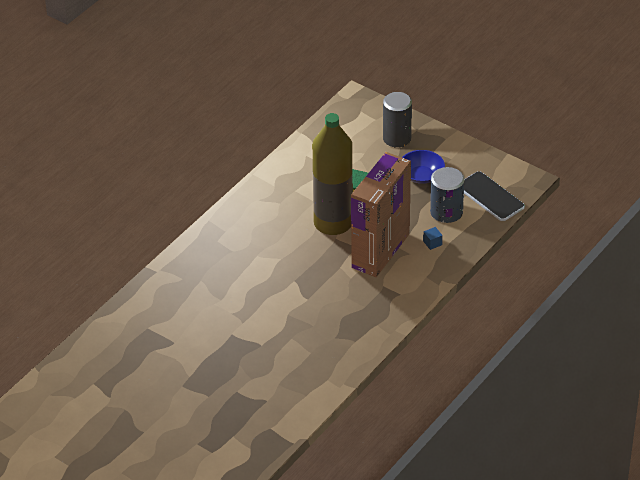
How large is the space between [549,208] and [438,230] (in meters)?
1.455

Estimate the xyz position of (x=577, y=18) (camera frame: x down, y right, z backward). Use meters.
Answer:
(-0.688, 0.799, -7.018)

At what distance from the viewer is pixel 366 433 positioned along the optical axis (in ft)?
19.118

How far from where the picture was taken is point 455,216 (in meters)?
5.061

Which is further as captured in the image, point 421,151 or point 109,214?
point 109,214

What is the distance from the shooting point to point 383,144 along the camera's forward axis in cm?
526.4

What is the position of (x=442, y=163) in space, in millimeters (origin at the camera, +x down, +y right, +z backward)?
(-175, 280, -5173)

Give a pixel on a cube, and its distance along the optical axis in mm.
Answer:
[432, 238], 4996 mm

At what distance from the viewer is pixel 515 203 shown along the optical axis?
5.105 m

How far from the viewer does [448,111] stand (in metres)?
6.715

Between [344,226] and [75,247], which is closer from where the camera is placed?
[344,226]

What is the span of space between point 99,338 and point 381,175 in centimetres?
69.8

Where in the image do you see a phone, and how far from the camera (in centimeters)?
(492, 196), 512.2 centimeters

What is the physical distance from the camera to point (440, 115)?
6703mm

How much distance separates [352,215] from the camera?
4.862 m

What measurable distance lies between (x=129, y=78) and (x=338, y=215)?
197.9 cm

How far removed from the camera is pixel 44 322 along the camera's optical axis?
6.121 m

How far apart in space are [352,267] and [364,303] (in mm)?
110

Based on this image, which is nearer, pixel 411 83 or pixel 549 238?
pixel 549 238
